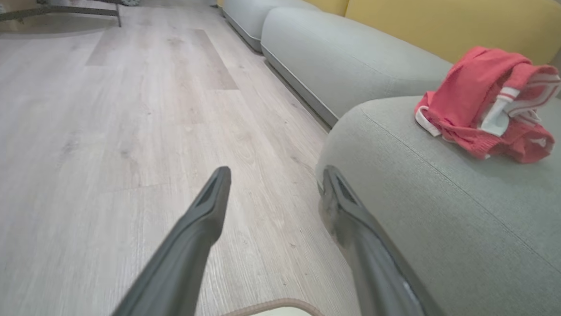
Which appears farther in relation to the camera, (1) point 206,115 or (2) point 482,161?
(1) point 206,115

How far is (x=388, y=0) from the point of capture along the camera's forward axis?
1331mm

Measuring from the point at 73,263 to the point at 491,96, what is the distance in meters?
0.844

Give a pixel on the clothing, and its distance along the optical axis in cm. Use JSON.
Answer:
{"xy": [488, 103], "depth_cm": 35.0}

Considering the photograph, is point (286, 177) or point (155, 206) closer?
point (155, 206)

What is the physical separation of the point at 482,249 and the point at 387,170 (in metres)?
0.181

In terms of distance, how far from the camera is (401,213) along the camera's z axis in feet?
1.380

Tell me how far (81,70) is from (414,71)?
4.969 feet

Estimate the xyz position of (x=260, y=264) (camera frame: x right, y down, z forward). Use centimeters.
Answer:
(-4.7, 25.2, 57.2)

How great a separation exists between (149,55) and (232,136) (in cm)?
96.9

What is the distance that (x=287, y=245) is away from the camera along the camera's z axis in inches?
24.41

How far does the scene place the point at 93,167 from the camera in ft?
2.299

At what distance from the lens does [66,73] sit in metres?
1.098

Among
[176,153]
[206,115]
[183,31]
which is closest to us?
[176,153]

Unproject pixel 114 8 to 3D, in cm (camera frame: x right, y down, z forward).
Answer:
(-163.7, -146.6, 218.6)

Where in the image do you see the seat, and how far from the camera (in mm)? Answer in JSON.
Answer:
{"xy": [435, 210], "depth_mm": 372}

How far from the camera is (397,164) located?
430 millimetres

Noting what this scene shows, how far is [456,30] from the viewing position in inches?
39.57

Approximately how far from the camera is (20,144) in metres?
0.715
